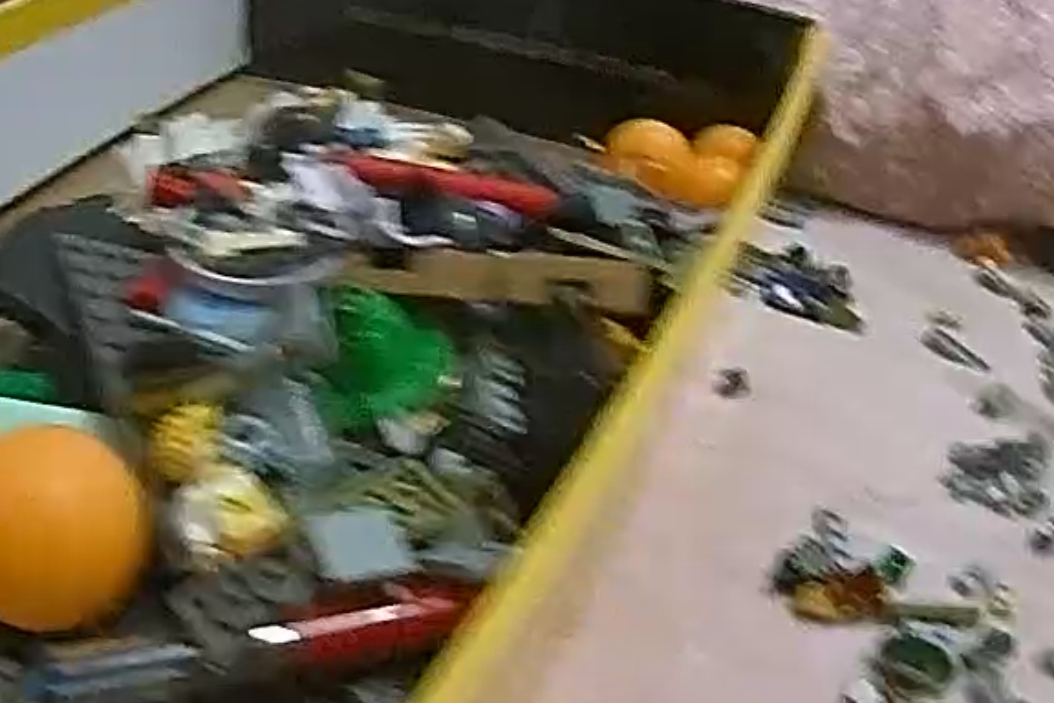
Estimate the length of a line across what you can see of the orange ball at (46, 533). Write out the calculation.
Real size ~ 3.8 cm
Edge pixels: (27, 632), (68, 427)
Apparent size = sqrt((68 - 27)**2 + (632 - 427)**2) = 209 px
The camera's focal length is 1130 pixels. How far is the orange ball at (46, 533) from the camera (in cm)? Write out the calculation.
Depth = focal length * real size / apparent size = 1130 * 3.8 / 209 = 20.5 cm
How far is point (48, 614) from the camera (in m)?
0.19
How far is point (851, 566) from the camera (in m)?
0.30
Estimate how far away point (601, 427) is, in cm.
22.6
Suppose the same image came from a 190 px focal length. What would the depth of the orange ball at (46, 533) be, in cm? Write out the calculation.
Depth = focal length * real size / apparent size = 190 * 3.8 / 209 = 3.5 cm
